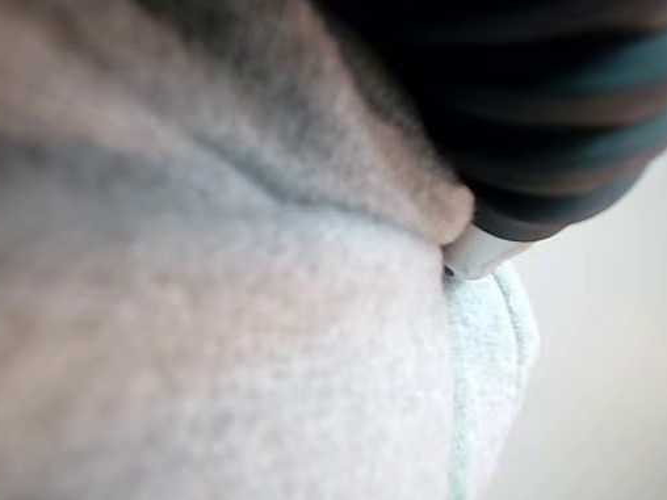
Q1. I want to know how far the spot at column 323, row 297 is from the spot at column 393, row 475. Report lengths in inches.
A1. Around 1.4 inches, point to point.

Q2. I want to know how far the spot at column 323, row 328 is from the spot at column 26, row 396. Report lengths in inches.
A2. Around 1.5 inches, point to point.

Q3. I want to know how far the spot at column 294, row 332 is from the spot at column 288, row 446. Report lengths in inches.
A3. Around 0.7 inches, point to point.

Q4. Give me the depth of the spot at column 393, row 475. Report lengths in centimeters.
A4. 6.8 centimeters from the camera.

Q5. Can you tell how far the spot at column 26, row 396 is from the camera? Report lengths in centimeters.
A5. Somewhere near 4.3 centimeters.

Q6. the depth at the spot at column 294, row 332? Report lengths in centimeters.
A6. Approximately 6.2 centimeters.

